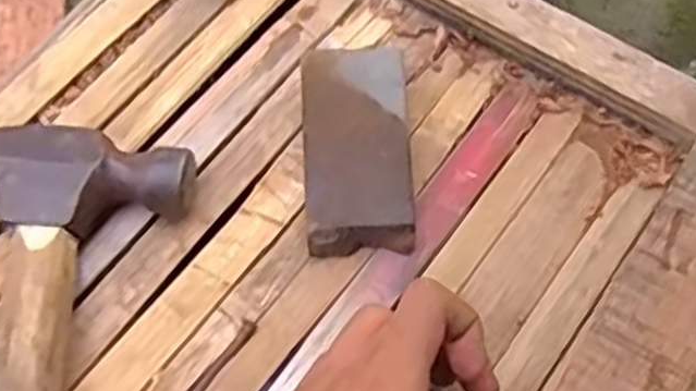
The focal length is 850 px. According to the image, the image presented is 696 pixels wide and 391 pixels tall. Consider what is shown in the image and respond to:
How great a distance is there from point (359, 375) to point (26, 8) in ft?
1.721

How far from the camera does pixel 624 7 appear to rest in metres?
0.933

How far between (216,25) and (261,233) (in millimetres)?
121

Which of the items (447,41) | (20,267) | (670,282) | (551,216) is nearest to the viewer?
(670,282)

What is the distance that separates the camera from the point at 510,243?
1.302 feet

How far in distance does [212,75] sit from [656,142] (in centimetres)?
22.5

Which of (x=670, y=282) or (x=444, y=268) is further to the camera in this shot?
(x=444, y=268)

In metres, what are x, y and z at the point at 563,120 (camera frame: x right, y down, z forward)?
(0.108, -0.038, 0.422)

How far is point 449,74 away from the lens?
1.438ft

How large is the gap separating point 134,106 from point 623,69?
0.801 feet

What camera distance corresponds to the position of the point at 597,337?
0.322 m

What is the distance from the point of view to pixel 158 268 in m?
0.398

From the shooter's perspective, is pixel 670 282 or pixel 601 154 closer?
pixel 670 282

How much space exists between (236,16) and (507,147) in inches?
6.20

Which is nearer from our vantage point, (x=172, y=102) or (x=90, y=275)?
(x=90, y=275)

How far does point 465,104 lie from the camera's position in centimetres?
43.1

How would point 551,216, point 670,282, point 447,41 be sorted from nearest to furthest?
point 670,282 → point 551,216 → point 447,41

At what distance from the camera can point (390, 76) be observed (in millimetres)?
408

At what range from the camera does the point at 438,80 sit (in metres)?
0.437

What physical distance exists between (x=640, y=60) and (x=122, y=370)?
0.945 feet

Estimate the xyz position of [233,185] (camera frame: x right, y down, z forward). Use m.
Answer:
(-0.055, -0.005, 0.415)

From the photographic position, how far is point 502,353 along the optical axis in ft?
1.225

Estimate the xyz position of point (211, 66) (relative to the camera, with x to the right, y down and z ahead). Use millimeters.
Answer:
(-70, -66, 444)
